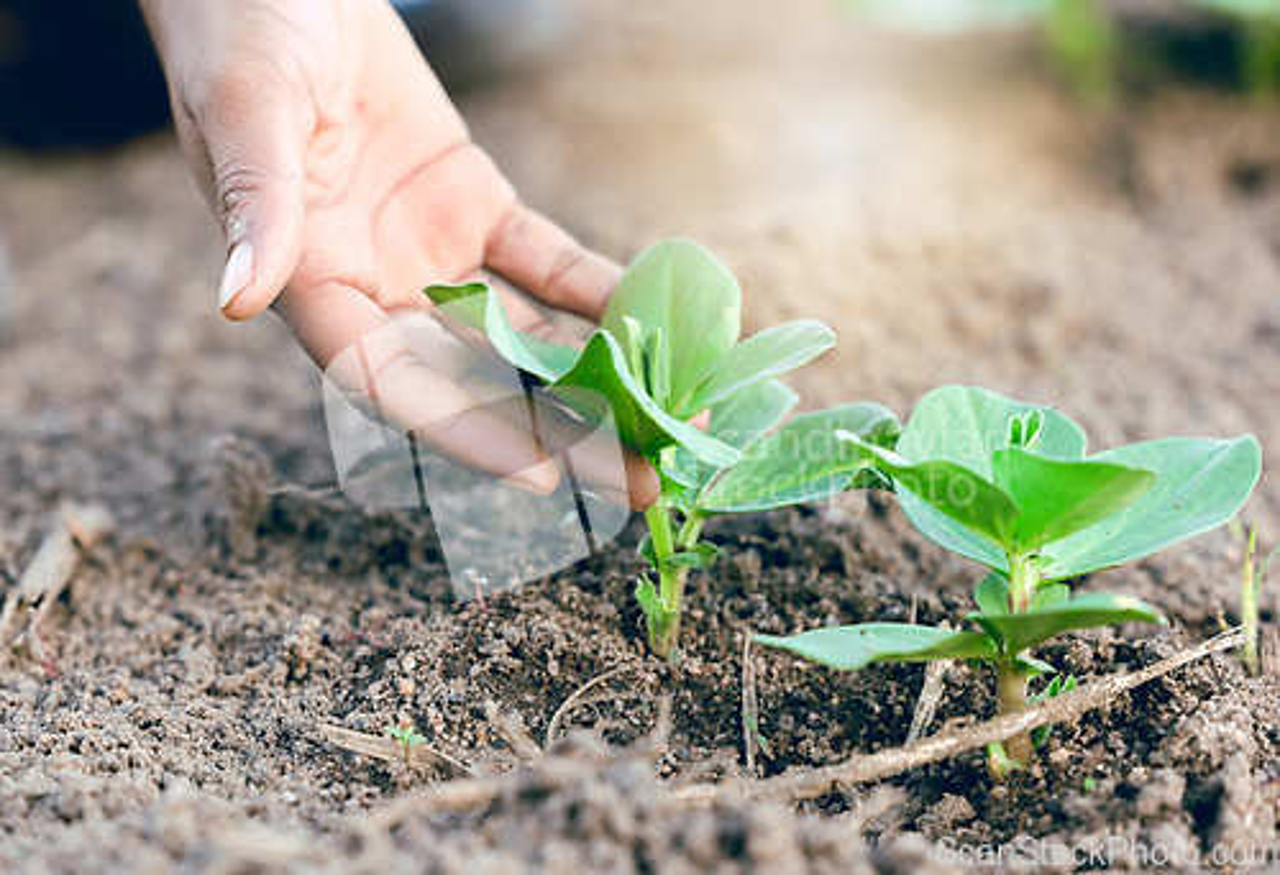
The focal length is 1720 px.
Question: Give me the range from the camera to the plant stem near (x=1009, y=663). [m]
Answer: Estimated at 0.406 m.

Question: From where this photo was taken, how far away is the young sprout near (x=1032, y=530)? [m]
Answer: Roughly 0.391 m.

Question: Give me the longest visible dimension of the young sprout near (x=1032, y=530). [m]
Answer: I'd say 0.123 m.

